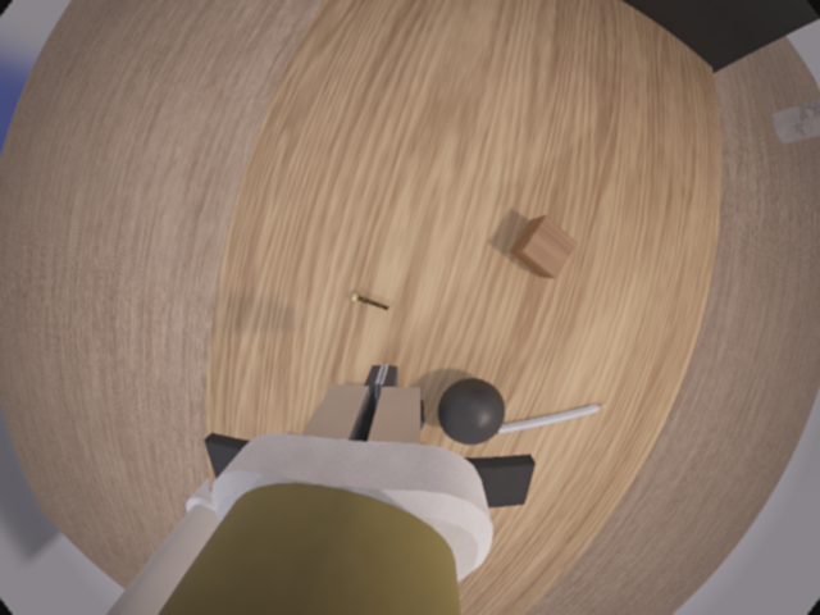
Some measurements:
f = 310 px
Comparing distances from the fingertips to the pencil and to the ball, the shorter one belongs to the ball.
I can touch the cube at pixel <543, 247> with my fingertips by moving 112 mm to the right, 72 mm up and 77 mm forward.
The lateral offset of the bolt from the gripper fingertips is 24 mm to the left.
